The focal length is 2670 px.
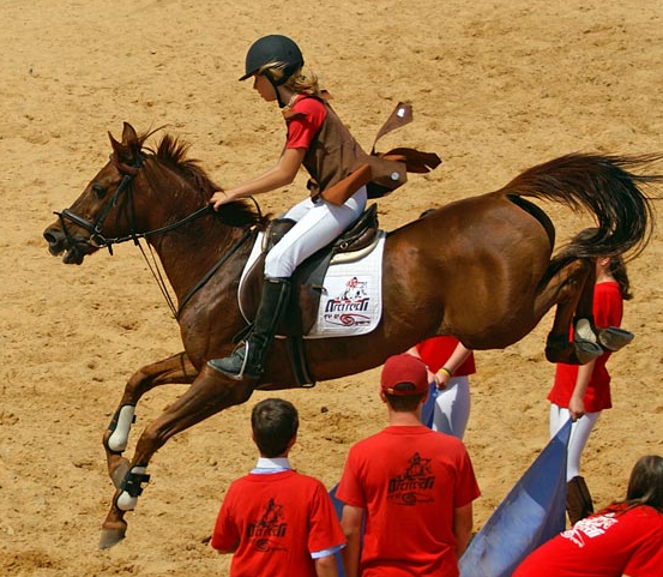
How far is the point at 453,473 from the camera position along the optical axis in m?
13.0

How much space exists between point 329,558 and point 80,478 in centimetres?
811

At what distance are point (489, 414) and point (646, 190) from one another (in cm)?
608

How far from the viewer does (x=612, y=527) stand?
43.4 ft

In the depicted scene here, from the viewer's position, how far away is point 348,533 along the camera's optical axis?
518 inches

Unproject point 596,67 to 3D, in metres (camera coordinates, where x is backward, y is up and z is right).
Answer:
(-32.77, 2.71, 3.25)

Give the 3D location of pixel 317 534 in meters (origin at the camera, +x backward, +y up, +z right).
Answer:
(-12.59, -1.16, -0.07)

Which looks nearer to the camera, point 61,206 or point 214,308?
point 214,308

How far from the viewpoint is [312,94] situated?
56.5 ft

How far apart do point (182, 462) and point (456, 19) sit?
1480cm

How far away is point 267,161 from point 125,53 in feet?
15.4

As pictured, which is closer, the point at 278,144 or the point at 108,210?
the point at 108,210

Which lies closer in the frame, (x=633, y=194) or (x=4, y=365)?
(x=633, y=194)

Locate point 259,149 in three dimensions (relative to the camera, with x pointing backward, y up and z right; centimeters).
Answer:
(-3029, 158, -82)

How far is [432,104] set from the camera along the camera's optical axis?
31604 millimetres

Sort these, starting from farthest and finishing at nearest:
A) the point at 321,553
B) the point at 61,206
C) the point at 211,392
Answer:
the point at 61,206
the point at 211,392
the point at 321,553

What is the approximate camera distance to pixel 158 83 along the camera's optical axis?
107 feet

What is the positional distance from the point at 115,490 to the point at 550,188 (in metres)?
3.95

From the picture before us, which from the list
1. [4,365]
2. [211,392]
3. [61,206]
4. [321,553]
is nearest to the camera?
[321,553]

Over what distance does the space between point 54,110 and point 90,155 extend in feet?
5.80

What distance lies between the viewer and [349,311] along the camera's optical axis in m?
17.4

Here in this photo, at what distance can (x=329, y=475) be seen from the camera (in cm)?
2081

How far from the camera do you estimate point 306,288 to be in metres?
17.5
